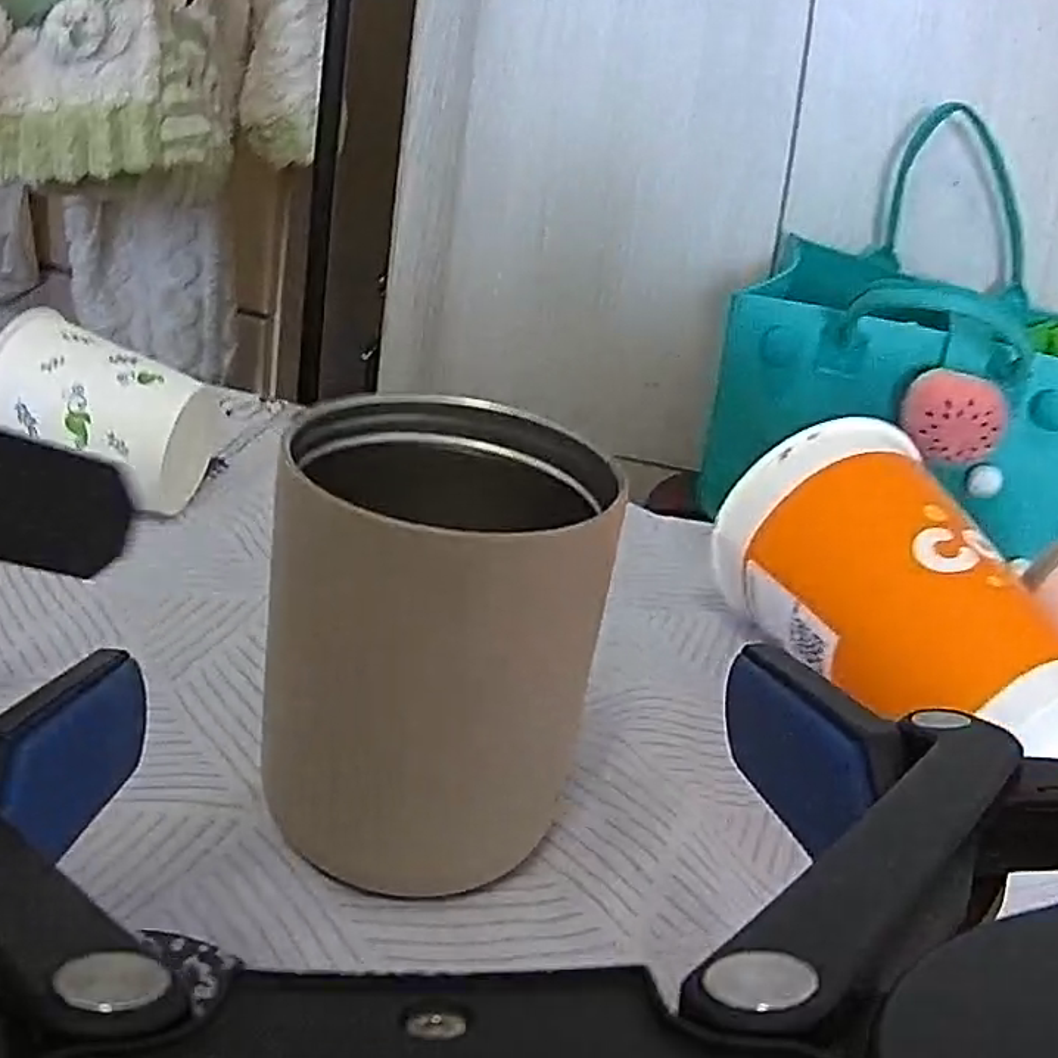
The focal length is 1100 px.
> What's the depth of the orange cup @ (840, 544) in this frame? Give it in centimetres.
That's 32 centimetres.
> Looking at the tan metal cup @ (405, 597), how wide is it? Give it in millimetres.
Approximately 69 millimetres.
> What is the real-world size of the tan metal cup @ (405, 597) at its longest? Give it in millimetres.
close to 117 millimetres
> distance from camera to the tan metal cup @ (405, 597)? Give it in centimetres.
Looks like 21 centimetres.
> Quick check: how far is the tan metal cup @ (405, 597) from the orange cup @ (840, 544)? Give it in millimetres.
roughly 175 millimetres
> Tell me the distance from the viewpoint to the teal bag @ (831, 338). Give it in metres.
Around 0.73 metres.
